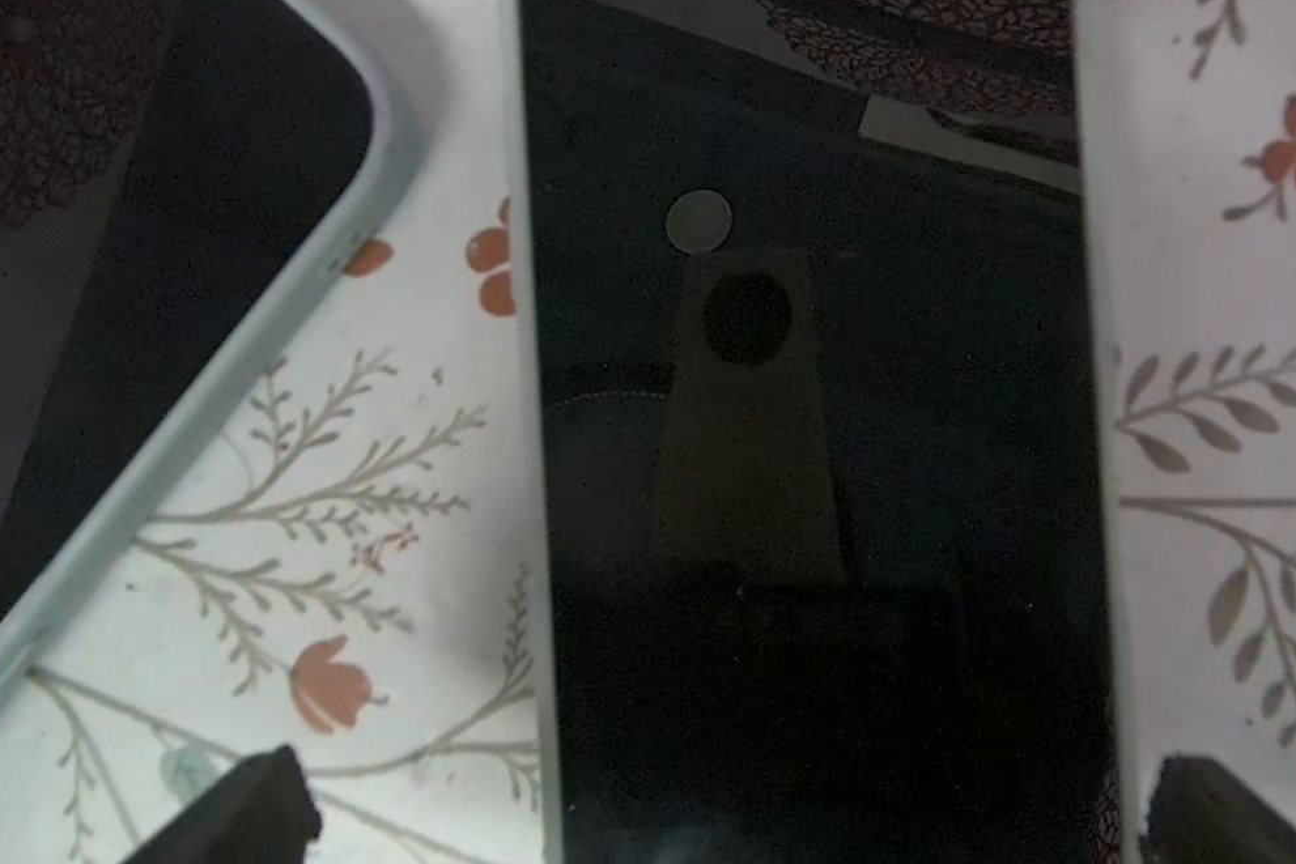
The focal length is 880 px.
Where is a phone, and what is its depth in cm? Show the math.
Position in the image: (807, 294)
Endpoints: (528, 348), (1098, 320)
Apparent size = √((1098 − 528)² + (348 − 320)²) = 571 px
True size ≈ 7.6 cm
Distance = focal length × true size ÷ apparent size = 880 × 7.6 ÷ 571 = 11.7 cm
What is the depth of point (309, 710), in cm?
12.1
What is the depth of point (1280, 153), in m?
0.124
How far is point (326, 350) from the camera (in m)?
0.123
